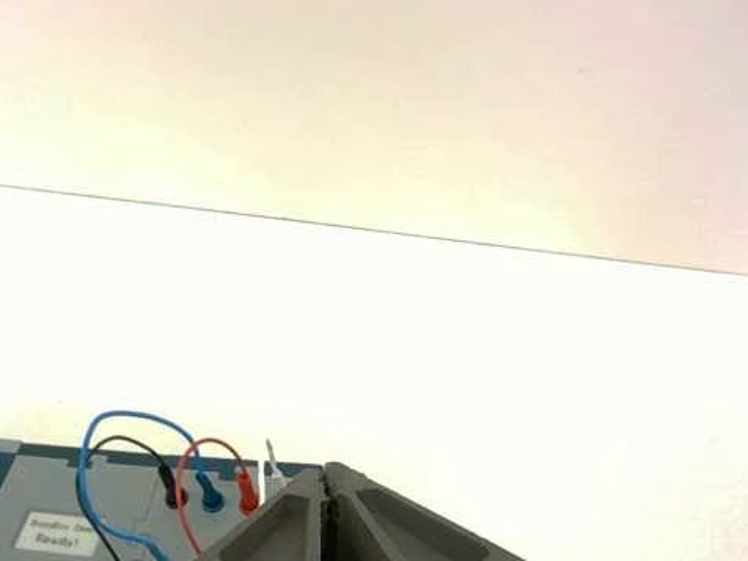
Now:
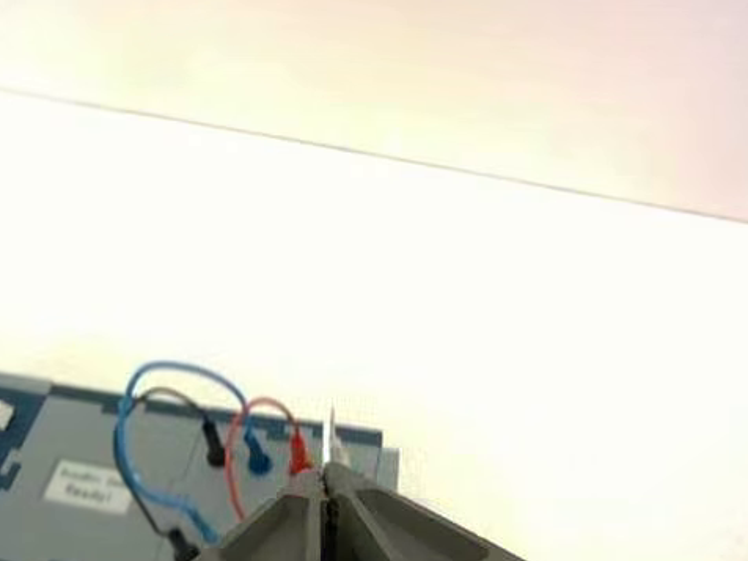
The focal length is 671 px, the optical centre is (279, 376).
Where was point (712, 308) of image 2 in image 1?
[619, 341]
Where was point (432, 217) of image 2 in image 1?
[368, 275]
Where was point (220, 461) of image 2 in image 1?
[177, 501]
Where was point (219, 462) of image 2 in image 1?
[175, 502]
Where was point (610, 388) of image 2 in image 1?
[533, 417]
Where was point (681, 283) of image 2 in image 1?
[591, 320]
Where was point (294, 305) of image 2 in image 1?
[245, 361]
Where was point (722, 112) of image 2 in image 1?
[607, 170]
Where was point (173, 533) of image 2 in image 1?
out of view
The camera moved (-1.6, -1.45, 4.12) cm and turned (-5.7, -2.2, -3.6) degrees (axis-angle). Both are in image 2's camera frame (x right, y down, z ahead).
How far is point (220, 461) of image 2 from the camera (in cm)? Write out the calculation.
Match in image 1: (177, 501)
Lens distortion: small
With the camera's turn undone = (177, 501) rotated by (5.7, 2.2, 3.6) degrees = (199, 427)
Parallax in y = 427 - 461 = -34 px
Pixels from centre = 427 - 376 = 51 px
Depth = (focal length * move down - pixels from centre * move ahead) / parallax = (671 * (-1.45) - 51 * 4.12) / (-34) = (-972.95 - 210.12) / (-34) = -1183.07 / (-34) = 34.8 cm
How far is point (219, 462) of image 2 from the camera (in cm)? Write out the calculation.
Match in image 1: (175, 502)
Lens distortion: small
With the camera's turn undone = (175, 502) rotated by (5.7, 2.2, 3.6) degrees = (197, 428)
Parallax in y = 428 - 462 = -34 px
Pixels from centre = 428 - 376 = 52 px
Depth = (focal length * move down - pixels from centre * move ahead) / parallax = (671 * (-1.45) - 52 * 4.12) / (-34) = (-972.95 - 214.24) / (-34) = -1187.19 / (-34) = 34.9 cm
